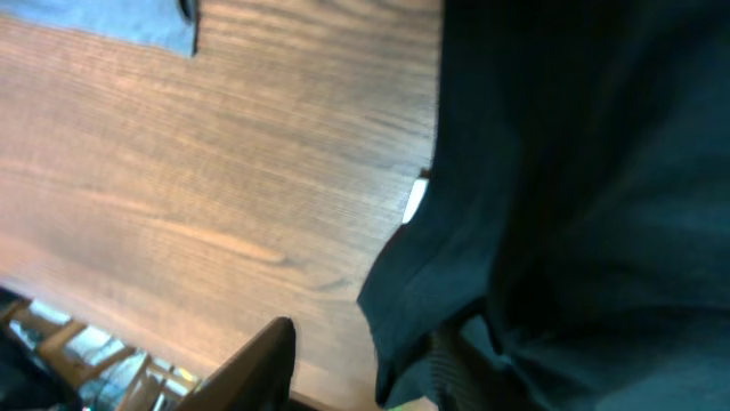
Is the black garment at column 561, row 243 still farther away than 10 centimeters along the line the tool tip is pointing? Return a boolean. False
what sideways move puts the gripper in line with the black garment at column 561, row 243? Right 8.0 centimeters.
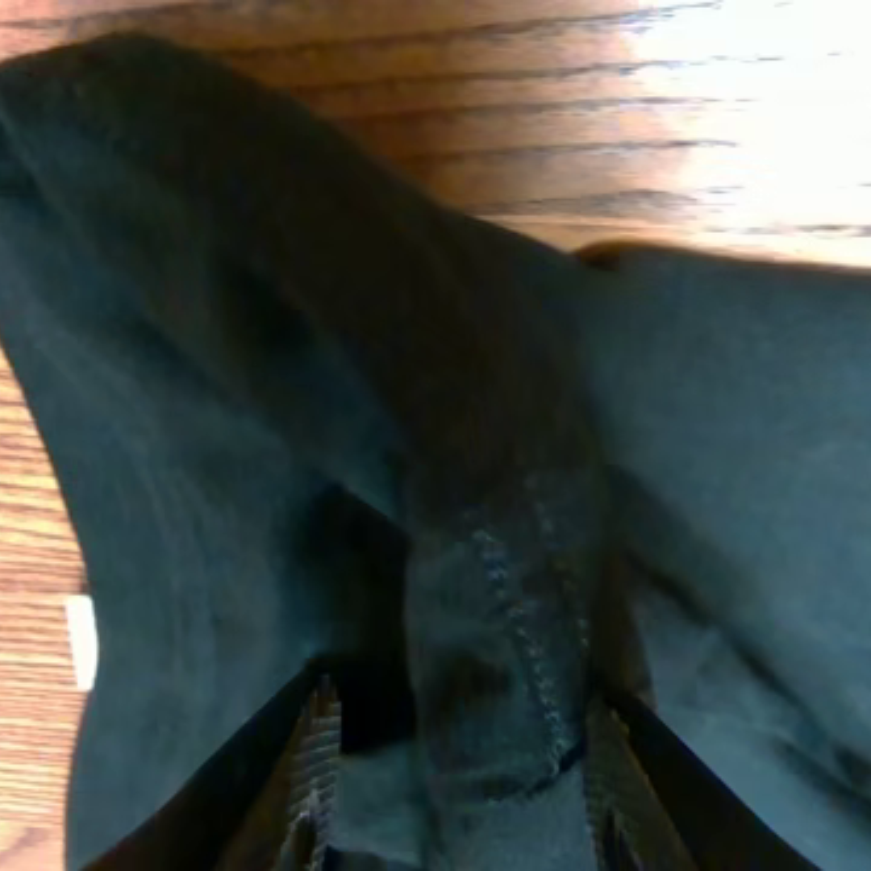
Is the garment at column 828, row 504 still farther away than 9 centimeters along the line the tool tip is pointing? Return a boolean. False
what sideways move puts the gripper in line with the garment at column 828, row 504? Right 6.2 centimeters.
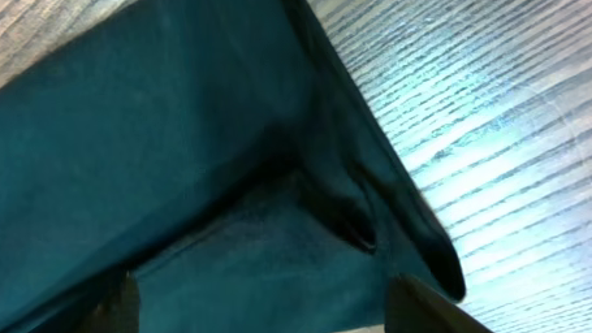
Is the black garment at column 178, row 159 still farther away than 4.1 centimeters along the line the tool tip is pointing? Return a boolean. True
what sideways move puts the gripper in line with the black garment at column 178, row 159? Left 3.2 centimeters.
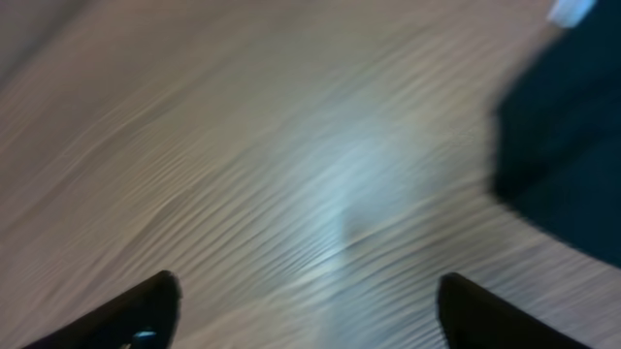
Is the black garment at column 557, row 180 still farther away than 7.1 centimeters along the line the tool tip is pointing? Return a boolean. True
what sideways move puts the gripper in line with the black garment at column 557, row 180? Right 17.8 centimeters.
